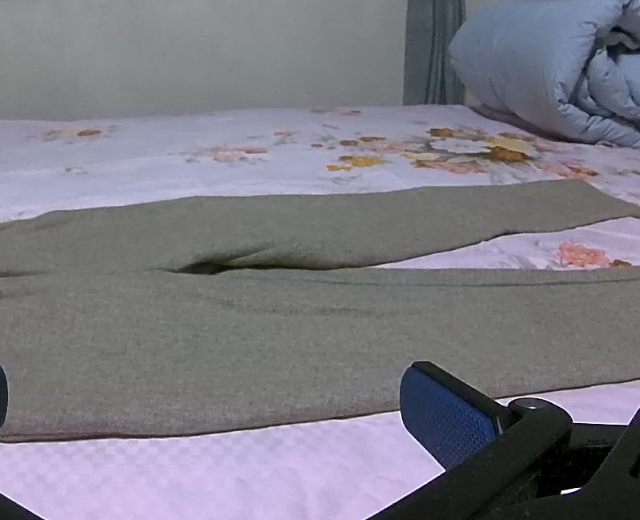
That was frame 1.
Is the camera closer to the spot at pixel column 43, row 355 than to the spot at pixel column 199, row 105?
yes
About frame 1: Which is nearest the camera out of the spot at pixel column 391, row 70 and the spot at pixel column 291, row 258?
the spot at pixel column 291, row 258
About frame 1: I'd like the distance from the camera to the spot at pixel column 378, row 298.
47.0 cm
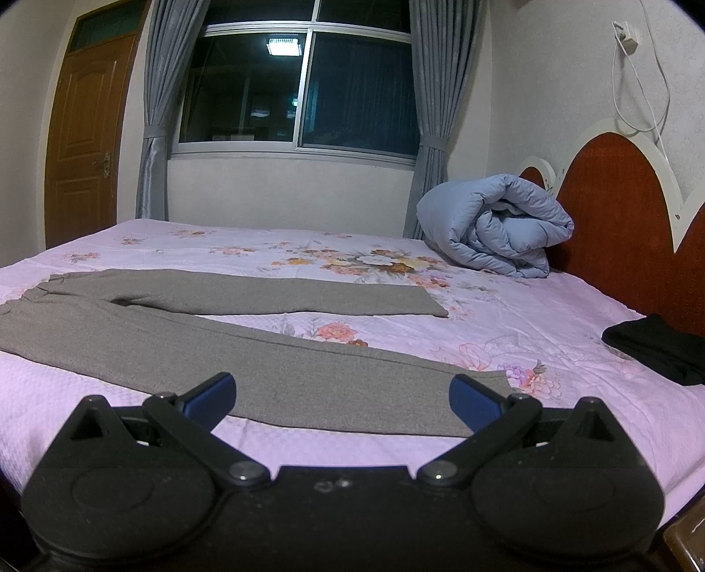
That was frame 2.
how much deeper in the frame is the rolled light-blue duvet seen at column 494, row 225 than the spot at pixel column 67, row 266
32.3 cm
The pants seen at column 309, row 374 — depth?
37.5 cm
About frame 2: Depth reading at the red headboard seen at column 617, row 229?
78.1 cm
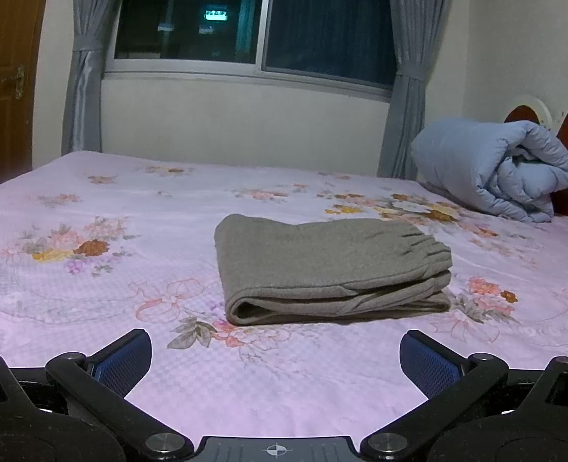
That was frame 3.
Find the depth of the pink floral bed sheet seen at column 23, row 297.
35.4 cm
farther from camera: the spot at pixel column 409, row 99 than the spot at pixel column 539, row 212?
yes
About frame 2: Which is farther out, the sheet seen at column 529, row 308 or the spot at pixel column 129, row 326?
the sheet seen at column 529, row 308
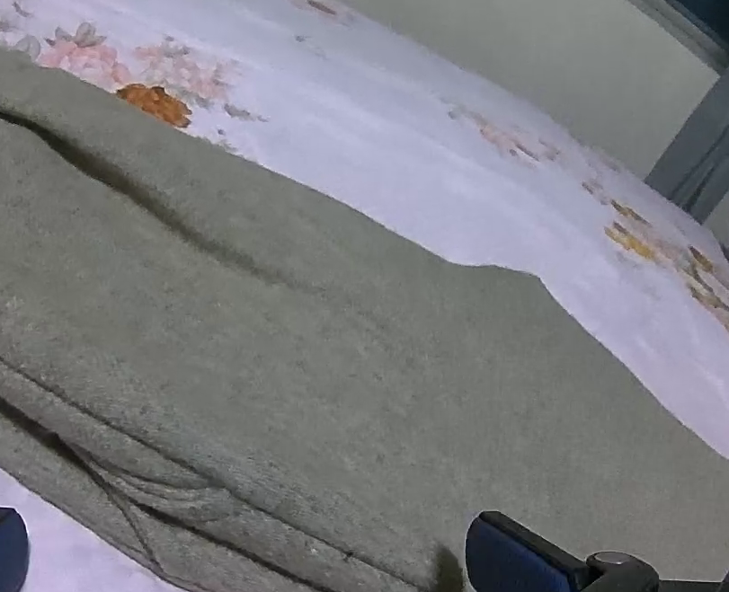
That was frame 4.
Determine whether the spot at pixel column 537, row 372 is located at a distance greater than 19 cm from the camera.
yes
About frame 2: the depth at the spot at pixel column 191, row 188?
181.8 cm
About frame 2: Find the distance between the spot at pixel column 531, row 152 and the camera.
137.3 cm
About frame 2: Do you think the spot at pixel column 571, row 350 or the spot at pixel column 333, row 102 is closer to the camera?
the spot at pixel column 571, row 350
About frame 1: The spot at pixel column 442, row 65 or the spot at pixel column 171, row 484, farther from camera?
the spot at pixel column 442, row 65
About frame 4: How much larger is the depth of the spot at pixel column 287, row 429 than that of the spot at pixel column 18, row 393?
3.1 cm
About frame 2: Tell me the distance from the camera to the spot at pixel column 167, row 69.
141.3 cm
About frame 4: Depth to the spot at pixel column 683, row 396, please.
45.8 cm
